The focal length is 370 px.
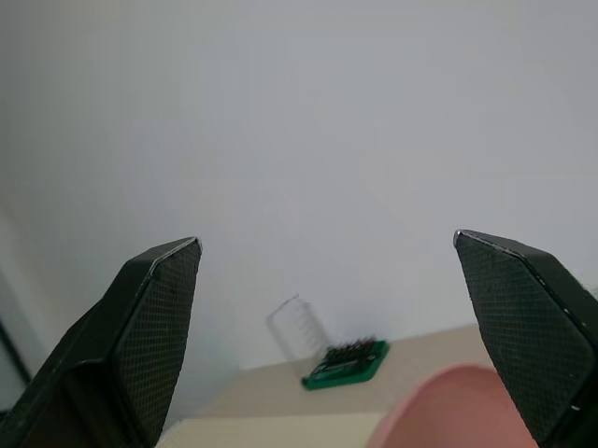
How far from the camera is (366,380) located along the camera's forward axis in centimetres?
61.7

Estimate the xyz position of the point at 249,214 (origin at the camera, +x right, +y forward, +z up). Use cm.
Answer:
(-10.0, 80.1, 2.4)

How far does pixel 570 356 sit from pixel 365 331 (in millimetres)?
715

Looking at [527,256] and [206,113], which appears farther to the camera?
[206,113]

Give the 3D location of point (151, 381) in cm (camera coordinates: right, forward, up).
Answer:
(-2.7, 6.7, -2.9)

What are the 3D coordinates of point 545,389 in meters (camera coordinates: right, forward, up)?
(0.046, 0.067, -0.030)

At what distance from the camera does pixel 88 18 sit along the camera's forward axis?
84.6 cm

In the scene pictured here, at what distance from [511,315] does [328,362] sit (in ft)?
2.223

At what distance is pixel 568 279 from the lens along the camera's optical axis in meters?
0.068

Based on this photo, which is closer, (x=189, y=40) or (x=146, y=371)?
(x=146, y=371)

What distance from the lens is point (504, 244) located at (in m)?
0.082

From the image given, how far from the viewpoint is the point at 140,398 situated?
63mm

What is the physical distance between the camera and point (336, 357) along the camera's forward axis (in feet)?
2.331

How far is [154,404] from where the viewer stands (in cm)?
6.8

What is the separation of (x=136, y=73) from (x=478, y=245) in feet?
2.996

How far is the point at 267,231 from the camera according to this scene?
0.792 m

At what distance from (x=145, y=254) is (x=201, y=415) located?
88.5 centimetres

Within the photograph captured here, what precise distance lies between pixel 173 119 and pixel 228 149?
0.158m

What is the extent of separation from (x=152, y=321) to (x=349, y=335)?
743mm

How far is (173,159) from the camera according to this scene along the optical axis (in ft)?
2.821

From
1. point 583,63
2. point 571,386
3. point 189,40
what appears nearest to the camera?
point 571,386

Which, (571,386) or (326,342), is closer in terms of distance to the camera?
(571,386)

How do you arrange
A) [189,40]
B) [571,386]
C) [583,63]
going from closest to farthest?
[571,386], [583,63], [189,40]
